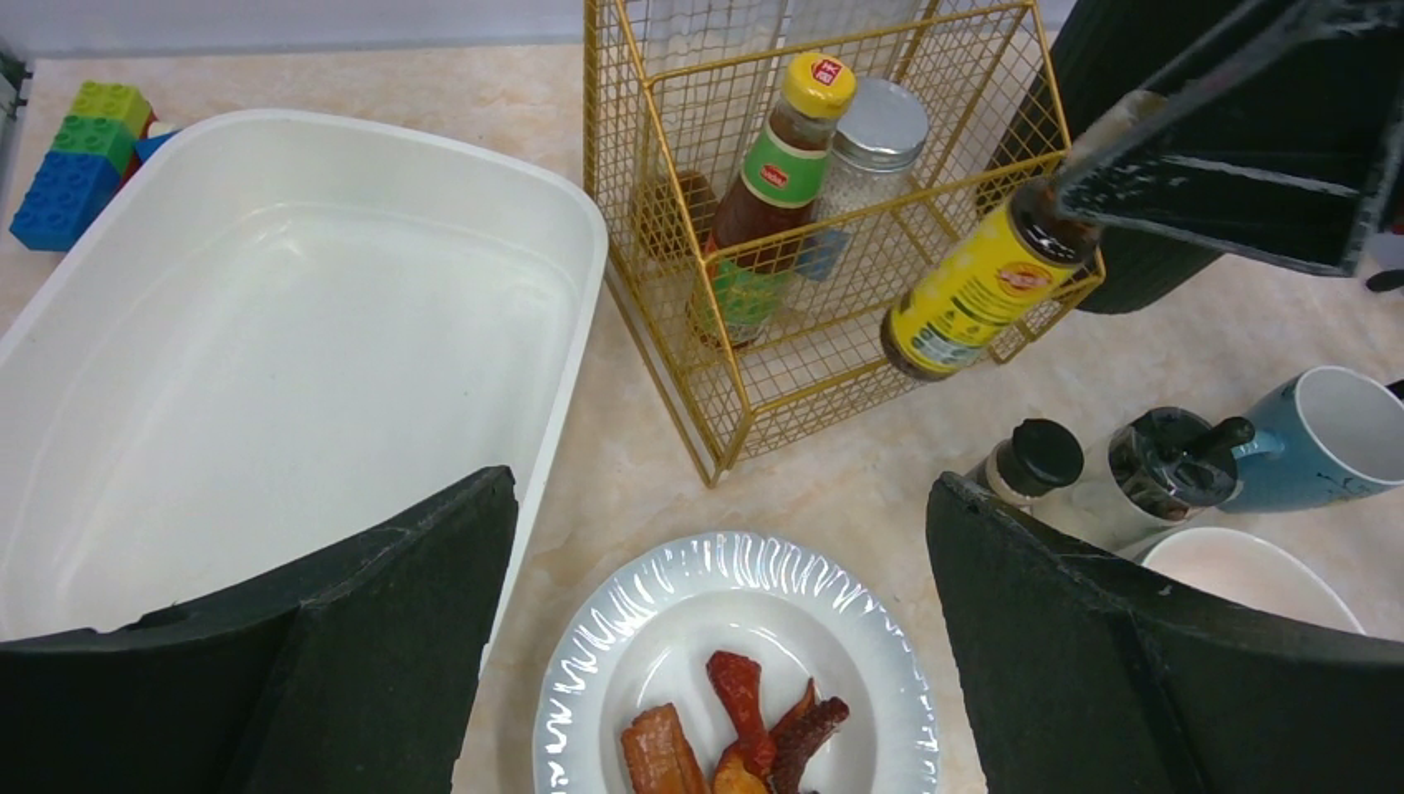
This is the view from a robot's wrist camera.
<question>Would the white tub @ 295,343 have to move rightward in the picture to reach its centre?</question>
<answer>Yes</answer>
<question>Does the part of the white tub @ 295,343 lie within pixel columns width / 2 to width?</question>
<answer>No</answer>
